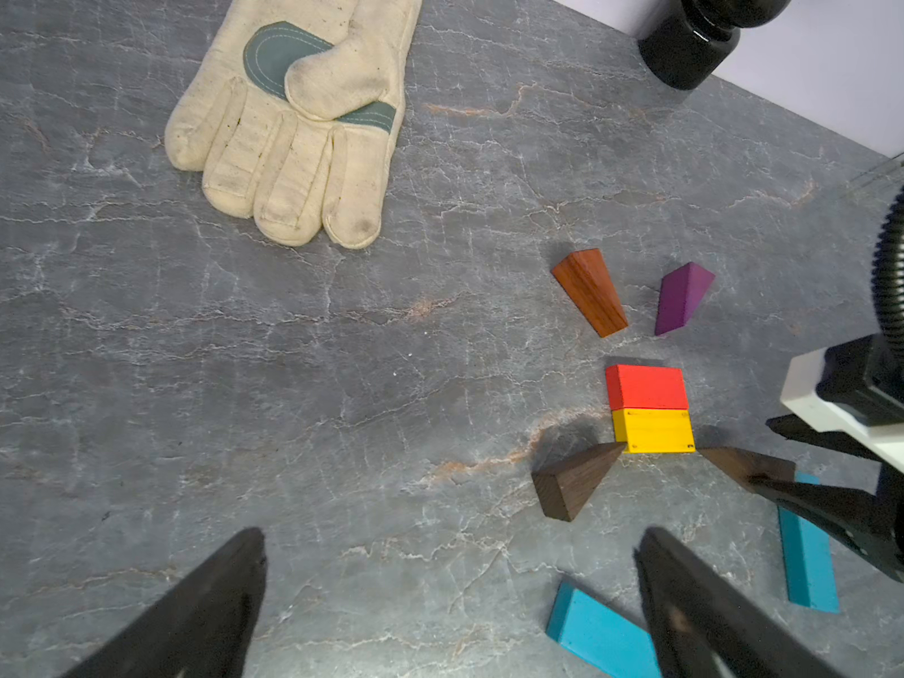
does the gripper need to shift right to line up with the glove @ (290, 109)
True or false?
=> False
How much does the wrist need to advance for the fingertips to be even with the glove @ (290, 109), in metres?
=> About 0.239 m
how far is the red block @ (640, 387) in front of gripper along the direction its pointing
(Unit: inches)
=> About 6.7 in
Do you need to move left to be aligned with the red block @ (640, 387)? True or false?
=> False
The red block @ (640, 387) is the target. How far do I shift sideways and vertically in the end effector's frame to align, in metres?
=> Right: 0.144 m / down: 0.071 m
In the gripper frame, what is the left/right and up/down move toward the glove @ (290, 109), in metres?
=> Left: 0.106 m / up: 0.099 m
